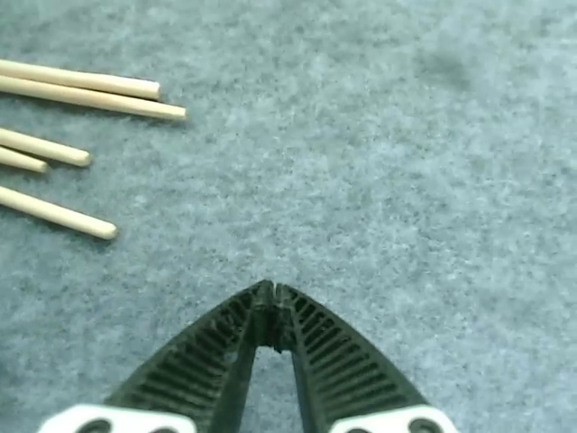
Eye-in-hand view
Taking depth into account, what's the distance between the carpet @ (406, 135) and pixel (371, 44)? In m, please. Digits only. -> 0.040
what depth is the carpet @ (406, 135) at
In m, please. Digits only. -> 0.155
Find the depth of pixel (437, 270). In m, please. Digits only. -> 0.146
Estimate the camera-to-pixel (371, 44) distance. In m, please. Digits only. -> 0.163
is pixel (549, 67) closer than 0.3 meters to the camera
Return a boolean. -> true
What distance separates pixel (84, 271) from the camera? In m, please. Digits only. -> 0.137
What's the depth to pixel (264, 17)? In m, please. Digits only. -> 0.161
